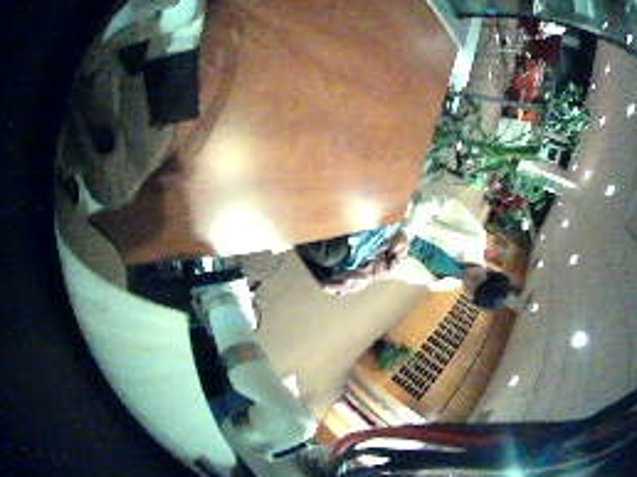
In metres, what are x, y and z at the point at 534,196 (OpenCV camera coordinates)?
(4.832, -0.674, 2.237)

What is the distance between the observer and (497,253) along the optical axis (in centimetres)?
483.5

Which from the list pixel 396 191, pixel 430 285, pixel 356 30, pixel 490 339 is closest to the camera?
pixel 356 30

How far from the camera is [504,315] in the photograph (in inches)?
137.91

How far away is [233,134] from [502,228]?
855.5 cm

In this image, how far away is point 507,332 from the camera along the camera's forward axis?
3.201 metres

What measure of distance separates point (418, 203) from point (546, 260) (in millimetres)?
6249

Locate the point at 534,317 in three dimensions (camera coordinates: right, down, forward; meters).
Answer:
(4.918, 2.513, 2.454)

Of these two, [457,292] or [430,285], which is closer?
[430,285]

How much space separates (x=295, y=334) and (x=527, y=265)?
731.6 cm

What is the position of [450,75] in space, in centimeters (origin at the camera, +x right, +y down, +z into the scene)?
(33.9, -45.8, 29.5)

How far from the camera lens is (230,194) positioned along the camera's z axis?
276 millimetres

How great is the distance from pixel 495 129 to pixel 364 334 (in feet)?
16.361

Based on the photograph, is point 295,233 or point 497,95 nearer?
point 295,233

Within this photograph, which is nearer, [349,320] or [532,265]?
[349,320]

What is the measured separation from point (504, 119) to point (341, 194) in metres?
4.531

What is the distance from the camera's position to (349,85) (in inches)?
9.59

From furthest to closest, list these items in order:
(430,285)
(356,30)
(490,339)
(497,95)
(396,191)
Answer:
1. (490,339)
2. (497,95)
3. (430,285)
4. (396,191)
5. (356,30)

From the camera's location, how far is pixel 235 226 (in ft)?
1.011

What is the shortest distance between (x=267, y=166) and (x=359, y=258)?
554 millimetres

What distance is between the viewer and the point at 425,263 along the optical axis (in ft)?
2.961

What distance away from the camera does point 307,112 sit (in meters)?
0.250

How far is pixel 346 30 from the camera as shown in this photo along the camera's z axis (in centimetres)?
17.9
